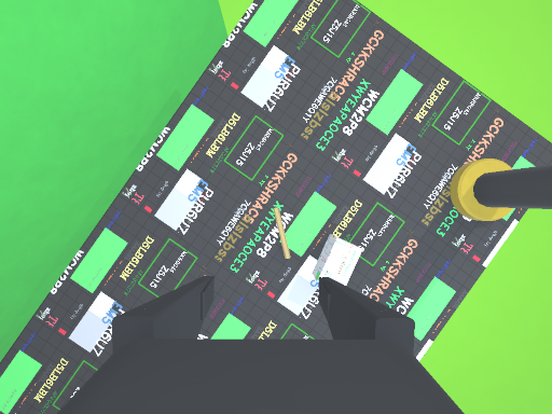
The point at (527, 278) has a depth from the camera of 1.176 m.
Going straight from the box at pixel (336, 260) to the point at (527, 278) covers 1.336 m.
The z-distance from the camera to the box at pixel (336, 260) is 0.354 m.
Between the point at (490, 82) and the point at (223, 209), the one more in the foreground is the point at (223, 209).
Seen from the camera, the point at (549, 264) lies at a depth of 1.176 m.
